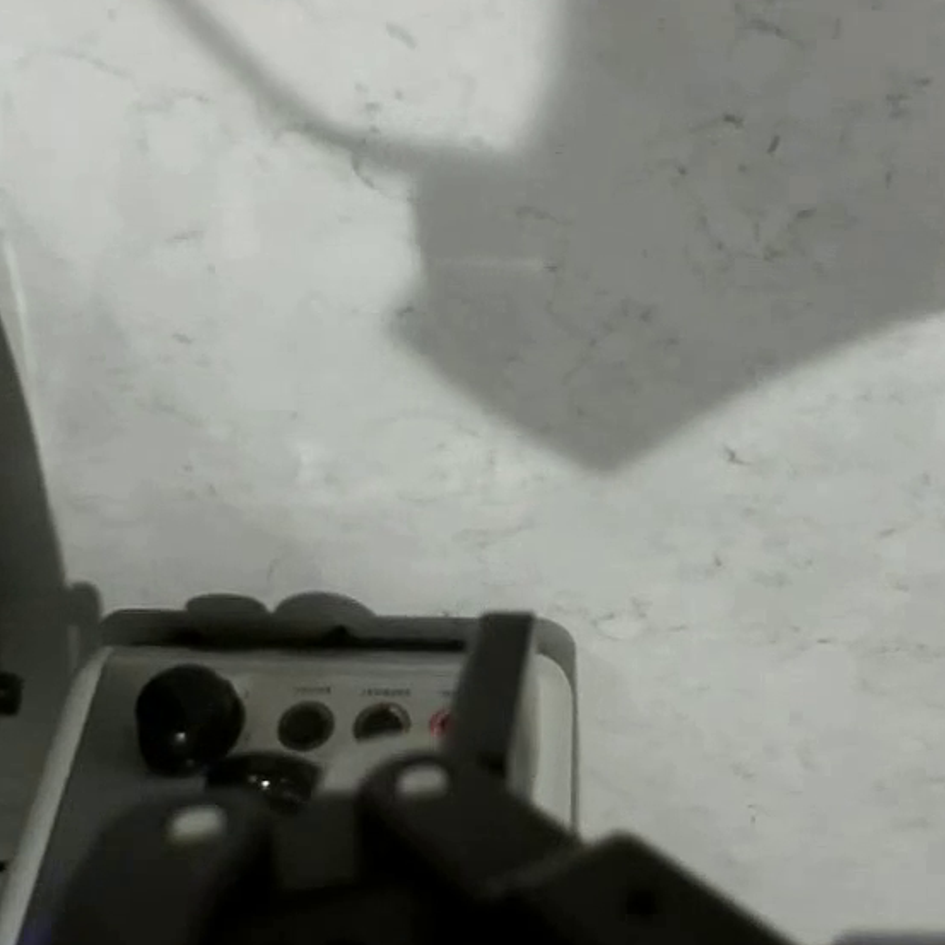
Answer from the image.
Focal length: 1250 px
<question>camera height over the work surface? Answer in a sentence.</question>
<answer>It's 23.5 cm up.</answer>
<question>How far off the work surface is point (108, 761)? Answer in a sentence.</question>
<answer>Its height is 6.0 cm.</answer>
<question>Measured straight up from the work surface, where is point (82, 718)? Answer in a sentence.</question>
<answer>It's 4.7 cm up.</answer>
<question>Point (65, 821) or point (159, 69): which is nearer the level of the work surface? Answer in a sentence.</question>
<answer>It's point (159, 69).</answer>
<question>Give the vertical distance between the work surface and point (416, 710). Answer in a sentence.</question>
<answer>It's 4.3 cm up.</answer>
